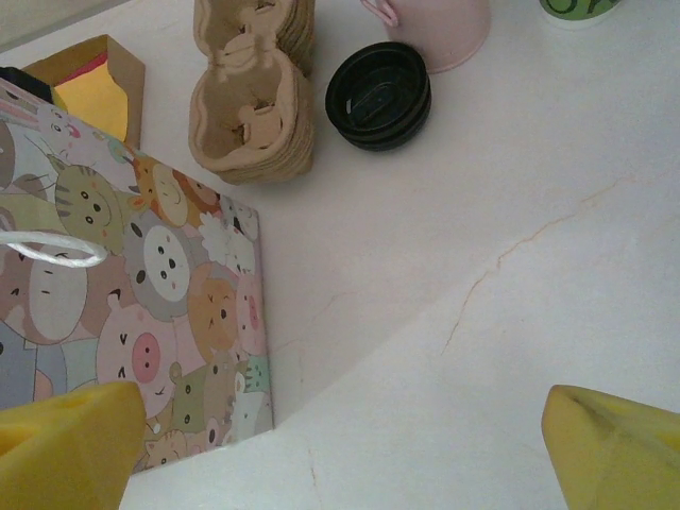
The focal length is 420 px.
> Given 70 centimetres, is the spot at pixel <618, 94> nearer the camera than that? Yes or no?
yes
